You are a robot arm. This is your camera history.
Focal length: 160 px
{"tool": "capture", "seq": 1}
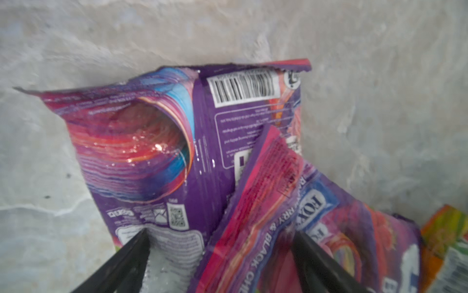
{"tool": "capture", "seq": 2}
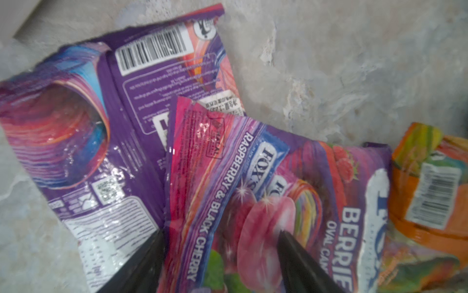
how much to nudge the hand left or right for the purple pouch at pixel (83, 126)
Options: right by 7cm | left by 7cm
left by 7cm
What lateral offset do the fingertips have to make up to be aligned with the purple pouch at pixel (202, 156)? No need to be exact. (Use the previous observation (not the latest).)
left by 1cm
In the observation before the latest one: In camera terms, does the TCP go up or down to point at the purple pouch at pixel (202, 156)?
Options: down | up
up
